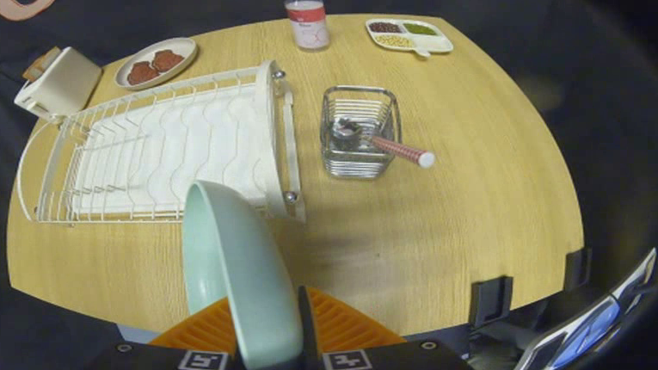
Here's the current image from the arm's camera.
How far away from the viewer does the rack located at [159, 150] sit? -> 381mm or so.
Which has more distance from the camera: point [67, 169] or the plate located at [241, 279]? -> Point [67, 169].
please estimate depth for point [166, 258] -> About 319mm from the camera.
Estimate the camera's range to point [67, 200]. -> Point [67, 200] sits about 344mm away.
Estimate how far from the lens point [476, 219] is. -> It's roughly 343mm from the lens.
